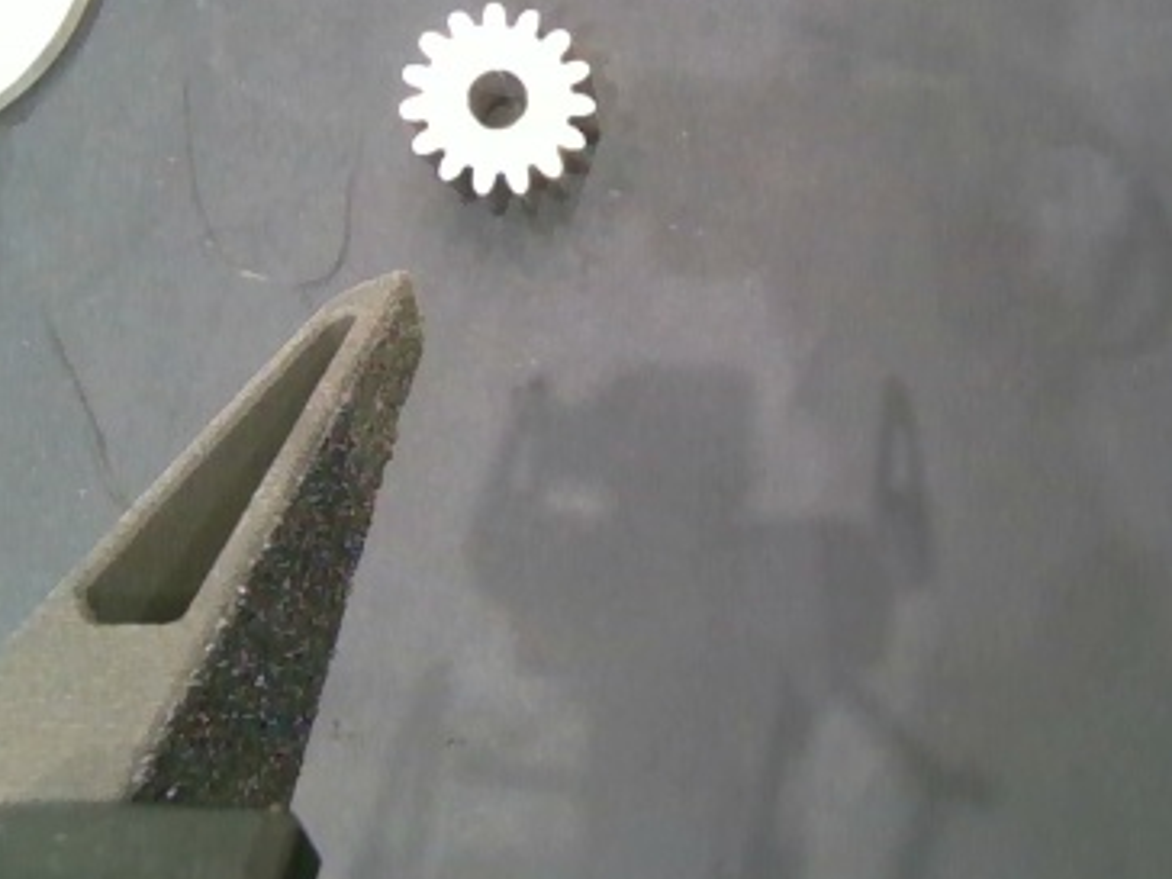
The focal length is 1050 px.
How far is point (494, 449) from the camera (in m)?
0.299
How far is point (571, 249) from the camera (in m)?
0.301
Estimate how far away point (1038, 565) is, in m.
0.309
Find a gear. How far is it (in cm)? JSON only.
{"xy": [500, 104], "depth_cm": 28.7}
